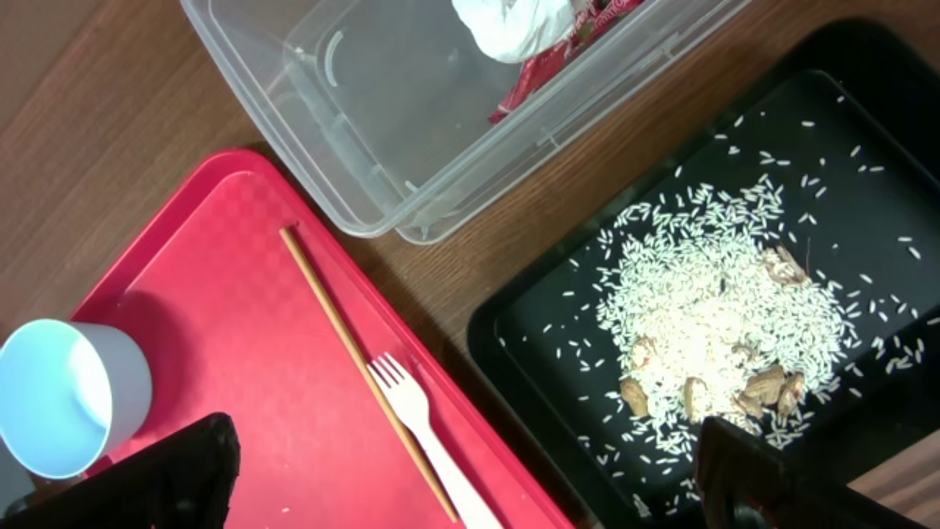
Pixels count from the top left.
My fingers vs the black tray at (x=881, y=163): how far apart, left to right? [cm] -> 23.3 cm to the right
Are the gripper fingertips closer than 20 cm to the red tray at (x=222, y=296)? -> no
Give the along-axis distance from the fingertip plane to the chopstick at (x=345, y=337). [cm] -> 21.8 cm
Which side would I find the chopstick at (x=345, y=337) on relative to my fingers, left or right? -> left
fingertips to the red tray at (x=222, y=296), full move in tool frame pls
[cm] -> 19.5 cm to the left, 10.9 cm down, 25.8 cm forward
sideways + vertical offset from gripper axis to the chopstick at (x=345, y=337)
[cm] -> 8.8 cm to the left, 12.0 cm down
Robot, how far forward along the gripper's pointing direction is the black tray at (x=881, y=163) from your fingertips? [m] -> 0.195 m
